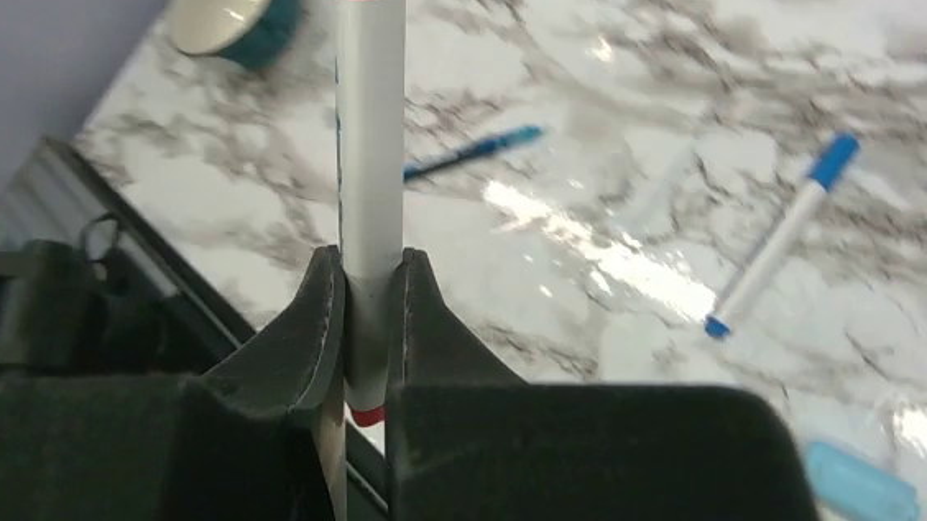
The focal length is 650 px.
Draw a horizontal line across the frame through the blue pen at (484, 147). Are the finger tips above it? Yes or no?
No.
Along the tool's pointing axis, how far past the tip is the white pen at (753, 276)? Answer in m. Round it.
0.09
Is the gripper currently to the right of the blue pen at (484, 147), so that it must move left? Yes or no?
No.
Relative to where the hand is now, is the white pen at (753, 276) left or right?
right
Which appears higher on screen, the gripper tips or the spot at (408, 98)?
The spot at (408, 98).
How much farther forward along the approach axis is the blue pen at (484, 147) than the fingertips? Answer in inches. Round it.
8
